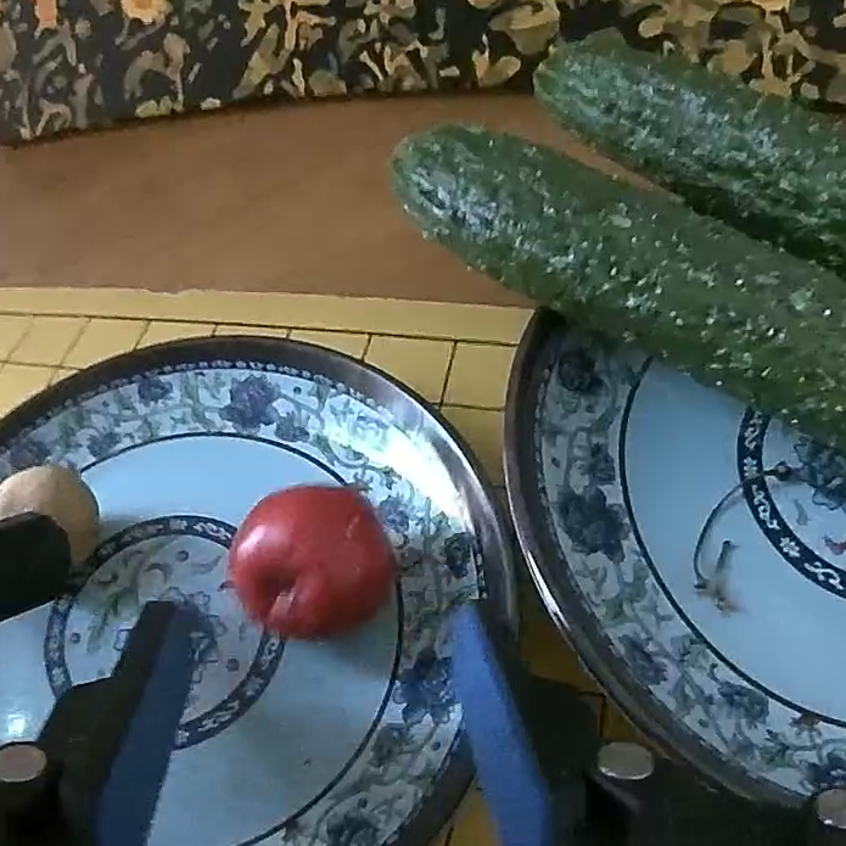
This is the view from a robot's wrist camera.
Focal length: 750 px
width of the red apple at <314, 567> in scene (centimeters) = 3
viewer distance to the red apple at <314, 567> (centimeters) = 13
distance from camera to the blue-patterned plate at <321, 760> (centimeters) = 13
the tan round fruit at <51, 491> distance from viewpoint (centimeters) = 16
